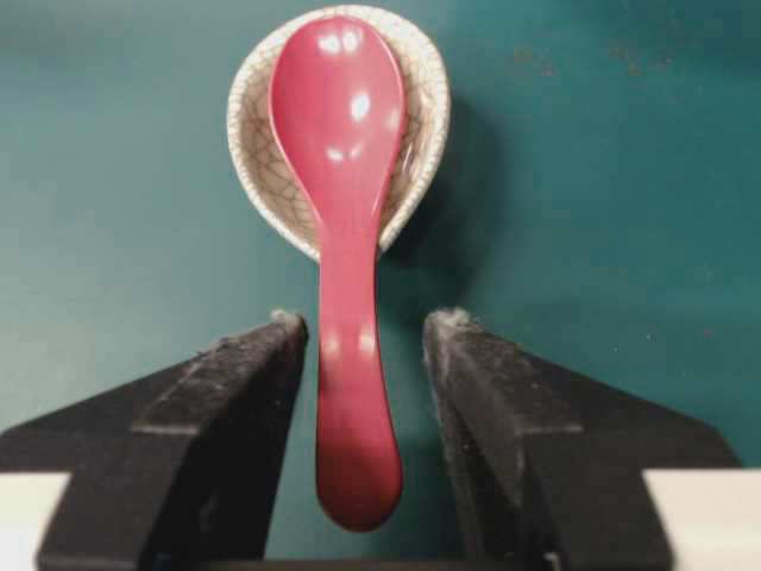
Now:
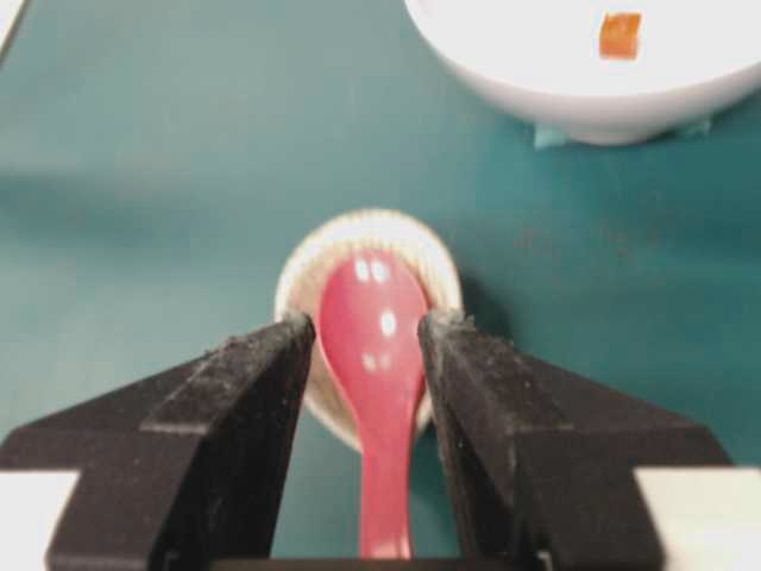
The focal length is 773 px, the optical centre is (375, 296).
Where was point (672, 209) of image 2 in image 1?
[691, 29]
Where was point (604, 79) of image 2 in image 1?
out of view
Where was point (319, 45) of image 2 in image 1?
out of view
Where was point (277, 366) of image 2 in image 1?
on the gripper
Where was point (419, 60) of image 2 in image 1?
out of view
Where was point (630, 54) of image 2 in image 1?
out of view
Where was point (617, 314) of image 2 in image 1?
[625, 133]
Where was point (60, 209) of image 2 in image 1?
out of view
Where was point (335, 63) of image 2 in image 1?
out of view
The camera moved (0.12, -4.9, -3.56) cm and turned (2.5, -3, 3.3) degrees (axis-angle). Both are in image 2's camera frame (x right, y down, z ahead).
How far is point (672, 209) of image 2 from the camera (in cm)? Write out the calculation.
Same point in image 1: (691, 29)
Lens distortion: small
With the camera's turn undone = (691, 29) rotated by (-2.5, 3, -3.3) degrees = (719, 42)
Parallax in y = 42 − 209 = -167 px
Pixels from centre = 42 − 296 = -254 px
Depth = (focal length × move down − pixels from centre × move ahead) ÷ parallax = (773 × (-4.9) − (-254) × (-3.56)) ÷ (-167) = (-3787.7 − 904.24) ÷ (-167) = -4691.94 ÷ (-167) = 28.1 cm
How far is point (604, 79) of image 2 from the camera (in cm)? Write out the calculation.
Same point in image 1: out of view, so can't triangulate
Depth by eye ≈ 31.1 cm
